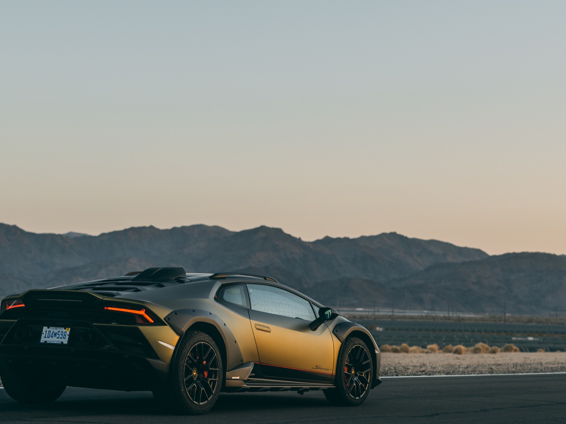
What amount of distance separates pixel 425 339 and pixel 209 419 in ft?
191

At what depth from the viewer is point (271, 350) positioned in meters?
11.9

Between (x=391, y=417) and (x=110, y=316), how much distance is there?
356 centimetres

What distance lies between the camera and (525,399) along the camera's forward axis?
586 inches

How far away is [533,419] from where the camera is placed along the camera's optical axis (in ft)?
39.1

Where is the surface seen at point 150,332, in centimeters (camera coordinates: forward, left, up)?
(1048, 140, -128)

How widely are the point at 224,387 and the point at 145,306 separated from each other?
4.77 feet

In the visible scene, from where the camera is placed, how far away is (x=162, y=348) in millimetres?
10511

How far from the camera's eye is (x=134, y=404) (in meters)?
12.3

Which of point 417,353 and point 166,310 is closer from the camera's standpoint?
point 166,310

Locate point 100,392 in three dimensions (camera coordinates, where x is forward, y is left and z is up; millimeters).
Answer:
(14100, 2617, -2597)

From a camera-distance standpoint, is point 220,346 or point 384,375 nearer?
point 220,346

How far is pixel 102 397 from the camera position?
517 inches

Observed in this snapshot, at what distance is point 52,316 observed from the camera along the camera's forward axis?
35.6ft

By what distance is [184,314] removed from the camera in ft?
35.6

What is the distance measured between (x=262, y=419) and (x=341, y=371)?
204 cm

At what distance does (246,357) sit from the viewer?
38.0ft

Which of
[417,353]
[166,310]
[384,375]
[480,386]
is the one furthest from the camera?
[417,353]

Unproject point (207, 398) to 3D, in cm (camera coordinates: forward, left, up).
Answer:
(1109, 84, -210)

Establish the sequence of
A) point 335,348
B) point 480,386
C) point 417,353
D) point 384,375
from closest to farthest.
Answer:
point 335,348 → point 480,386 → point 384,375 → point 417,353

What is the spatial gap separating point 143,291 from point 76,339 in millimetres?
917

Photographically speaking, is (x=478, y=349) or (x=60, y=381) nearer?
(x=60, y=381)

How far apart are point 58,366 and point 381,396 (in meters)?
5.72
